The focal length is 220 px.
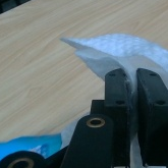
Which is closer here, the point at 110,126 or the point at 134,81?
the point at 110,126

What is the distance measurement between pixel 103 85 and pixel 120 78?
0.624 feet

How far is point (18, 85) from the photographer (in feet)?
0.997

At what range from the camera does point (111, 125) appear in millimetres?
70

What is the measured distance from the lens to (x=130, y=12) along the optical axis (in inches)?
14.75

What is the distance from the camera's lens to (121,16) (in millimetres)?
371

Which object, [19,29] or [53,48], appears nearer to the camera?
[53,48]

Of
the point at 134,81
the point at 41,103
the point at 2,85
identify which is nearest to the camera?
the point at 134,81

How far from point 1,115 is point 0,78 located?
62 millimetres

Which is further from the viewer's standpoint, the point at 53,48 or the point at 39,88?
the point at 53,48

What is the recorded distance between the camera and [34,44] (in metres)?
0.351

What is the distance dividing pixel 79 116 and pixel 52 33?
16.3 centimetres

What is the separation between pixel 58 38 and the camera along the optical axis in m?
0.353

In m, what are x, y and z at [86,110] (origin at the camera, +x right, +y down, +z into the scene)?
(0.003, 0.032, 0.267)

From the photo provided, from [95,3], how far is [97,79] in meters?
0.179

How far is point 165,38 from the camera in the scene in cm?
32.6

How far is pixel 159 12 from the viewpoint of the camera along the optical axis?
1.203 ft

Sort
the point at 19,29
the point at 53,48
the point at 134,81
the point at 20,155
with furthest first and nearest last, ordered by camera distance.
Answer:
the point at 19,29, the point at 53,48, the point at 134,81, the point at 20,155

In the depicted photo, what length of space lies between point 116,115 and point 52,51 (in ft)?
0.892

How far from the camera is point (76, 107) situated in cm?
27.1

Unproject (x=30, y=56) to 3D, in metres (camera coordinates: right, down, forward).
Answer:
(-0.078, -0.040, 0.335)

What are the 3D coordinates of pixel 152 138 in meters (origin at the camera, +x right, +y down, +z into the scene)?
(0.024, 0.019, 0.076)

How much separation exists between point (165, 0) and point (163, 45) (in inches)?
4.78
